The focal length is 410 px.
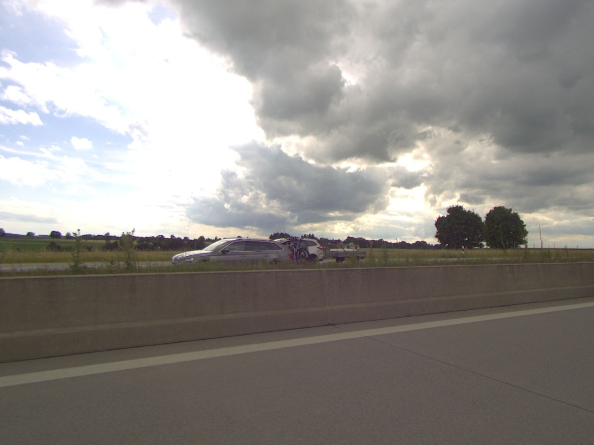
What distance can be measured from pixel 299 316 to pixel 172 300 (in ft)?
6.87

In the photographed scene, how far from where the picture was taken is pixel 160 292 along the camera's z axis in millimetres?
5508

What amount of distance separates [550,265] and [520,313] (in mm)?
3900

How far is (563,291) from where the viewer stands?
442 inches

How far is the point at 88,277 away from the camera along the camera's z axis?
505 cm

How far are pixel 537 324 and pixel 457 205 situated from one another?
55.5 metres

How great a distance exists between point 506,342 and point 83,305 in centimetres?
576

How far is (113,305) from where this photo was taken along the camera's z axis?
5.14m

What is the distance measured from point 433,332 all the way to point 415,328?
0.27 m

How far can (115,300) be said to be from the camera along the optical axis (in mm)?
5238

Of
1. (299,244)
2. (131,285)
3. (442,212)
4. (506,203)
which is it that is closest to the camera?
(131,285)

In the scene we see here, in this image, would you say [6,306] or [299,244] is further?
[299,244]

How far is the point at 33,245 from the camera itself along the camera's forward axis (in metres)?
23.7

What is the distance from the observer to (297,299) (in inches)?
265

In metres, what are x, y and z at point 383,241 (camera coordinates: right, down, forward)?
(2.11, 0.45, 10.11)

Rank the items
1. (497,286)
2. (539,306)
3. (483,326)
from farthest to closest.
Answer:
(497,286), (539,306), (483,326)

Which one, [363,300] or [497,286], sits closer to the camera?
[363,300]

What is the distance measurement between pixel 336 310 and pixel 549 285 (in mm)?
7047

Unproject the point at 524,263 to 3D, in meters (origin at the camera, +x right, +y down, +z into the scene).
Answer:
(5.67, 1.00, 10.47)

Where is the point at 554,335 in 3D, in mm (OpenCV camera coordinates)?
(3924, 1665, 6393)

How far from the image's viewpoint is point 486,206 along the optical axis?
66907mm

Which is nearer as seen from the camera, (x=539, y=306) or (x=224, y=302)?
(x=224, y=302)

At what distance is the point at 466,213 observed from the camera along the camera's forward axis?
5729cm
